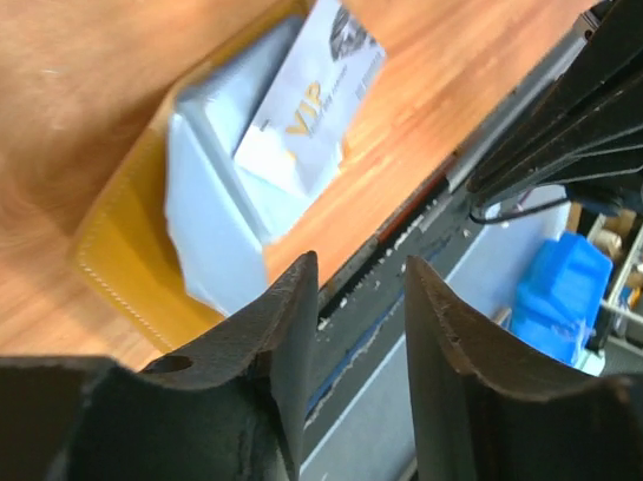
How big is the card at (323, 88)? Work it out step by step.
Actual size ≈ 8.7 cm
Opposite edges: (272, 183), (359, 22)
Size in the image = √((359 − 272)² + (183 − 22)²) = 183 px
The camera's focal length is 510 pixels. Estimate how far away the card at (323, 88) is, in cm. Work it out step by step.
Distance = focal length × actual size / size in the image = 510 × 8.7 / 183 = 24.2 cm
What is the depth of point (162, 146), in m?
0.19
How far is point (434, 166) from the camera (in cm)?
42.6
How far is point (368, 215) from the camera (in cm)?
36.1
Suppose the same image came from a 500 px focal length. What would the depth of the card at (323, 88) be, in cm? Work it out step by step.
Distance = focal length × actual size / size in the image = 500 × 8.7 / 183 = 23.8 cm
